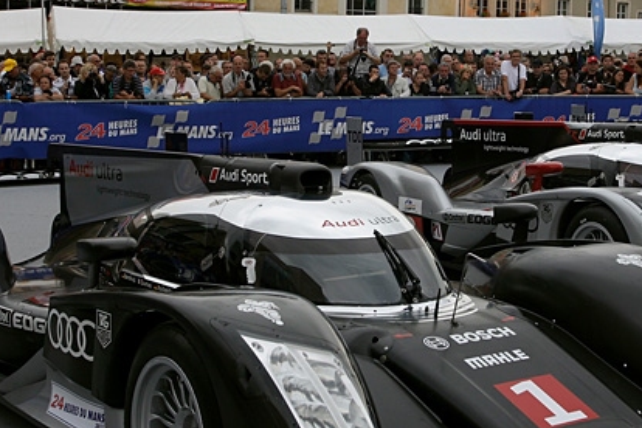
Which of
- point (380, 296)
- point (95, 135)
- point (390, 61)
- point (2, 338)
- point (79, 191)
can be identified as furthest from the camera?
point (390, 61)

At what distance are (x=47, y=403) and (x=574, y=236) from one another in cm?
380

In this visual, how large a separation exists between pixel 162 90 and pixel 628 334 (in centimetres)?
1328

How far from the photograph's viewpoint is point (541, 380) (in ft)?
13.7

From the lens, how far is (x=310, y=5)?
1791 inches

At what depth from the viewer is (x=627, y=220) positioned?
6906 mm

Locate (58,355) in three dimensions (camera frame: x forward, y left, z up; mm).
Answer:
(4878, 1091, -588)

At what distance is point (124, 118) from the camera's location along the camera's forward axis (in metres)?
16.0

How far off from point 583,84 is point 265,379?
16308 mm

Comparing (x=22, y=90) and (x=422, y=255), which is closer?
(x=422, y=255)

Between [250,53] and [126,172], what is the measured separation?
16872mm

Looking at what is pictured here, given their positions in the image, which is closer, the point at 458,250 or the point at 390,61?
the point at 458,250

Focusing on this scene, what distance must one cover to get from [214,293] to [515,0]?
53.0 metres

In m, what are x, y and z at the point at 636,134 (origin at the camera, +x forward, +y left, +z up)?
(9.34, -2.68, 0.67)

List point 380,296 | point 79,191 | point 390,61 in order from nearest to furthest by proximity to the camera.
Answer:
point 380,296
point 79,191
point 390,61

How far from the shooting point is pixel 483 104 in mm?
17842

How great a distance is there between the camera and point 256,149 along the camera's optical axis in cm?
1660

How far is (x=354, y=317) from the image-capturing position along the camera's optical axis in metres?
4.57

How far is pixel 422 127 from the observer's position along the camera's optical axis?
1767 centimetres

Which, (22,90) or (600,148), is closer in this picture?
(600,148)

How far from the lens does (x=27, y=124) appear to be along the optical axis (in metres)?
15.6

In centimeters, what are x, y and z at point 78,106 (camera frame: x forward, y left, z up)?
(1574, 331, 149)

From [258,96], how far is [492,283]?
40.4ft
